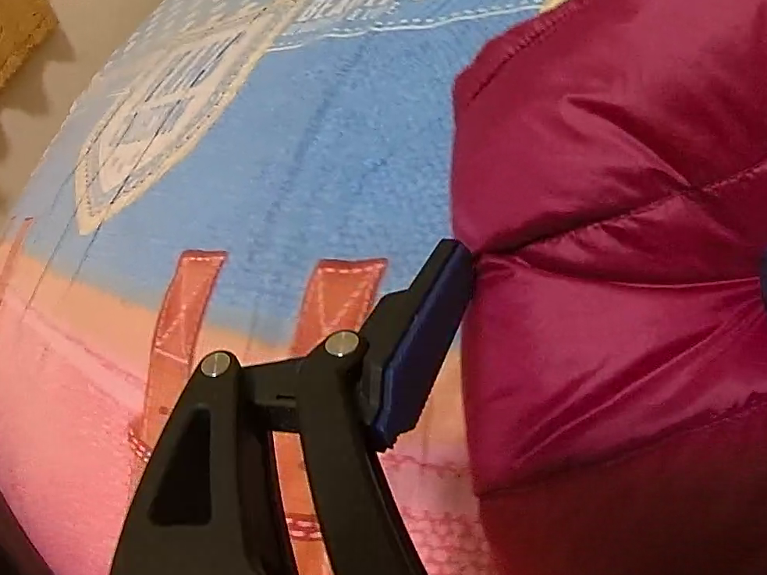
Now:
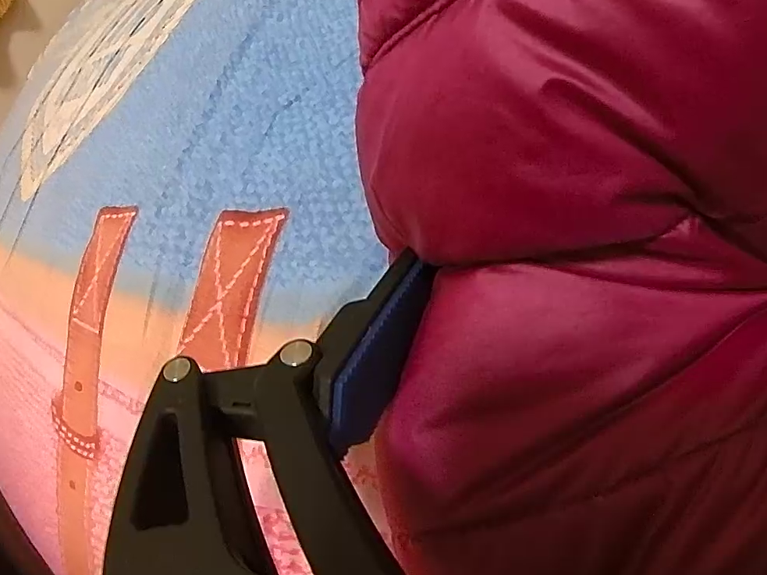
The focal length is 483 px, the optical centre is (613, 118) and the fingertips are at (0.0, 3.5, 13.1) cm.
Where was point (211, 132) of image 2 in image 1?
[299, 188]
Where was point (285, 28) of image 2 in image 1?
[361, 96]
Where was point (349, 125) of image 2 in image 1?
[436, 187]
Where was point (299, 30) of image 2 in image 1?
[375, 99]
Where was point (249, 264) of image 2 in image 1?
[352, 305]
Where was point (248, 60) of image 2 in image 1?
[329, 124]
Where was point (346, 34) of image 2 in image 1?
[422, 105]
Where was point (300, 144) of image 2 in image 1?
[392, 203]
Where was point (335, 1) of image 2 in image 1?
[407, 72]
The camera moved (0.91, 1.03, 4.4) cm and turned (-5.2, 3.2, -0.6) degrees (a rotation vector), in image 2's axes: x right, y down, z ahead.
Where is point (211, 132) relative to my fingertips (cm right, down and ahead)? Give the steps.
Same point in image 1: (299, 188)
Lens distortion: too large to triangulate
Depth ≈ 17.9 cm
Right of the camera ≈ -20.2 cm
Down from the camera ≈ 0.7 cm
Offset = (right, down, depth) - fingertips = (-20.2, 0.7, 17.9) - (0.0, 3.5, 13.1) = (-20.2, -2.8, 4.8) cm
Would closing now pinch that exact spot? no
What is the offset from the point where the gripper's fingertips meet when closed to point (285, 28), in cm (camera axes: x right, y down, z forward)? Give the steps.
Same point in image 1: (361, 96)
Lens distortion: too large to triangulate
Depth ≈ 23.1 cm
Right of the camera ≈ -19.1 cm
Down from the camera ≈ -5.3 cm
Offset = (right, down, depth) - fingertips = (-19.1, -5.3, 23.1) - (0.0, 3.5, 13.1) = (-19.1, -8.8, 10.0) cm
Would closing now pinch that exact spot? no
